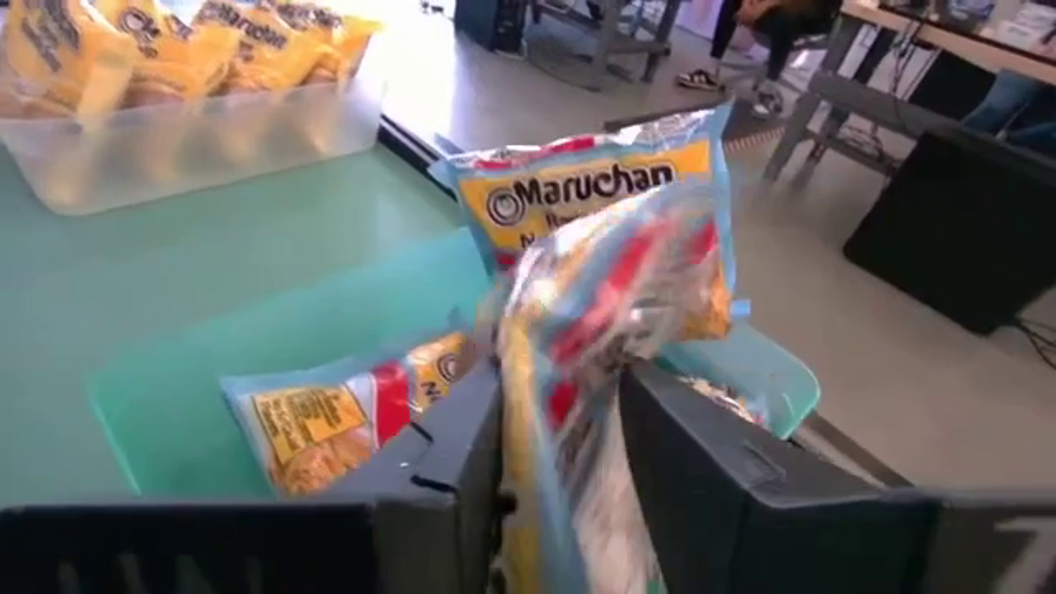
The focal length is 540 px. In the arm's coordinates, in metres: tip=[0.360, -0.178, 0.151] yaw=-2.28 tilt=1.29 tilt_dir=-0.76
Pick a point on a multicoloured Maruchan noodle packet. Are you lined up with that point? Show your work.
Multicoloured Maruchan noodle packet: at (568, 330)
Where the gripper would land if lowered straight down: (578, 390)
Offset right in the picture: about -0.005 m
Offset up in the picture: about 0.004 m
Picture right, in the arm's axes = (cos(yaw), sin(yaw)) = (cos(-2.28), sin(-2.28)) = (-0.651, -0.759)
Picture up, in the arm's axes = (-sin(yaw), cos(yaw)) = (0.759, -0.651)
Move = offset right * picture right + offset up * picture up = -0.005 * (-0.651, -0.759) + 0.004 * (0.759, -0.651) = (0.006, 0.001) m
Goal = tip + move = (0.360, -0.178) + (0.006, 0.001) = (0.366, -0.177) m
Length of the move = sqrt(0.006^2 + 0.001^2) = 0.006 m
Lined up (within 0.02 m)? 0.006 < 0.02, so yes
